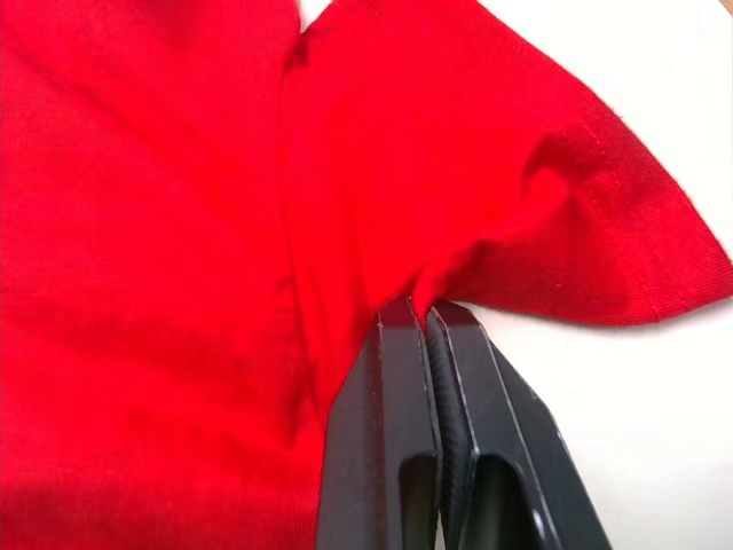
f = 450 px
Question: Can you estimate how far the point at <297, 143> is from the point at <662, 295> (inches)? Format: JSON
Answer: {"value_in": 3.5}

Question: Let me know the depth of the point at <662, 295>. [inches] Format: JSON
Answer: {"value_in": 3.7}

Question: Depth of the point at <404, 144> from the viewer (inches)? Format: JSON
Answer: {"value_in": 4.4}

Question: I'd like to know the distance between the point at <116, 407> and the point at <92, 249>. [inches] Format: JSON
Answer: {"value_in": 1.5}

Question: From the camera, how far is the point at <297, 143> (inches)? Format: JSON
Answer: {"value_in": 4.4}

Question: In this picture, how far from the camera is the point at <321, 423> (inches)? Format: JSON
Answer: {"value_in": 3.4}

